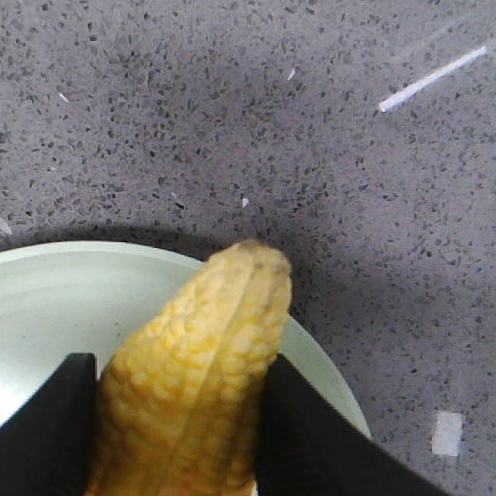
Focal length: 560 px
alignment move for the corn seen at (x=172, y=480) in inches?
Left: 0.1 inches, down: 0.2 inches.

